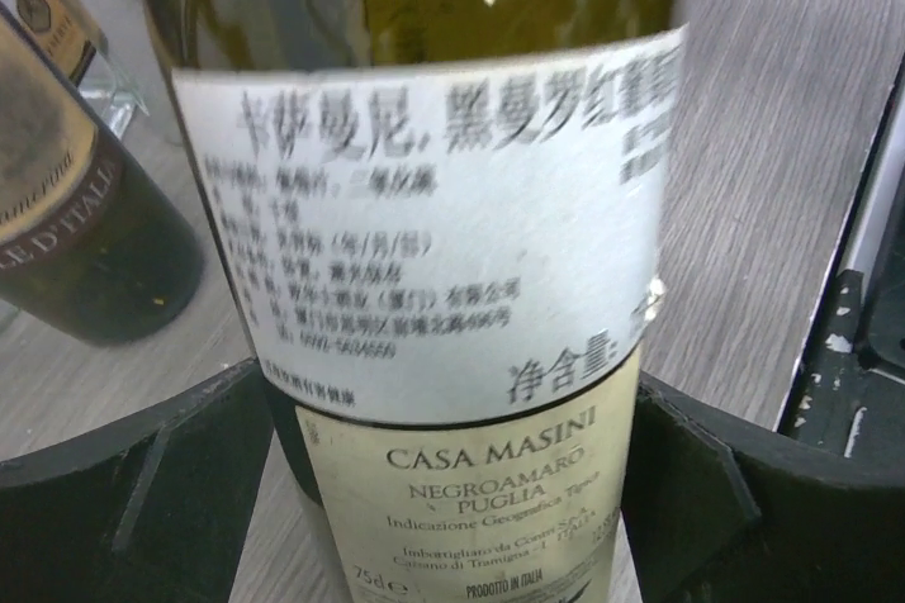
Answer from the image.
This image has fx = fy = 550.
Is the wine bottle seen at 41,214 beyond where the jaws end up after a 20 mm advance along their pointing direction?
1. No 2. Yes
2. Yes
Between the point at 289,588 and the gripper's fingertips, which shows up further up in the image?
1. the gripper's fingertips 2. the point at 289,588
1. the gripper's fingertips
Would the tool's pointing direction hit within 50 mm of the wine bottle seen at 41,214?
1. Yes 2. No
2. No
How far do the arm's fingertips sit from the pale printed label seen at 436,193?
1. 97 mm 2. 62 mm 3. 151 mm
1. 97 mm
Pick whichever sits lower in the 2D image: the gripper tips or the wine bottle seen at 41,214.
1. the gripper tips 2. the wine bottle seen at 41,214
1. the gripper tips
